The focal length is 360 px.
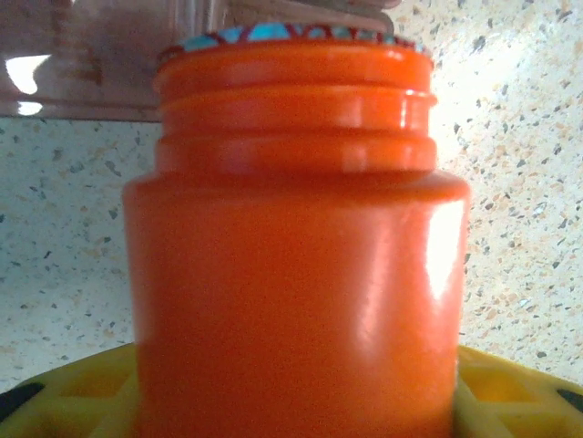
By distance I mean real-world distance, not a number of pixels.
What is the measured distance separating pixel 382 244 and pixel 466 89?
78 millimetres

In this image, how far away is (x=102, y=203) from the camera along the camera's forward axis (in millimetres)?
100

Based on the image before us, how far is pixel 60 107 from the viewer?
0.195ft

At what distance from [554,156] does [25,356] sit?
18.6cm

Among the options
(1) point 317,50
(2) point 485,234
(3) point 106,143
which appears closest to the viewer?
(1) point 317,50

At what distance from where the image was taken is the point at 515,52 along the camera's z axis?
0.322 ft

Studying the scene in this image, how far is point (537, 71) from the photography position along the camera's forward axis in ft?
0.332

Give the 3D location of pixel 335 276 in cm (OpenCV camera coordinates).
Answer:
(0.6, 0.8, 4.6)

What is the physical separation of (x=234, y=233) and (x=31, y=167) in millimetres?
80

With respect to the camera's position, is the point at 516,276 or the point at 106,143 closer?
the point at 106,143

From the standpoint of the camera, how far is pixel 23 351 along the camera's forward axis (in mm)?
117

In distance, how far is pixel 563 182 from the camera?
11.8 cm

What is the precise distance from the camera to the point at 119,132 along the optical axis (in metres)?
0.093

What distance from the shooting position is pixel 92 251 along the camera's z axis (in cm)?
10.6

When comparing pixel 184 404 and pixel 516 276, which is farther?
pixel 516 276

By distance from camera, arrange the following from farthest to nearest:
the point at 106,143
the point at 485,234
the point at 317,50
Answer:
the point at 485,234
the point at 106,143
the point at 317,50

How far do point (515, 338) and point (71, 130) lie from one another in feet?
0.583

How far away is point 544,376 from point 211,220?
0.066 metres

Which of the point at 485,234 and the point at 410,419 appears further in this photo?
the point at 485,234

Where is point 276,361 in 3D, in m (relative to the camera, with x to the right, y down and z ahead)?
(-0.002, 0.019, 0.048)

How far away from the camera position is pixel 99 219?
10.2 centimetres

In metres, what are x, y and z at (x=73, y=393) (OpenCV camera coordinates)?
(-0.038, 0.031, 0.061)

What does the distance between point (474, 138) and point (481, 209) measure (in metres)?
0.025
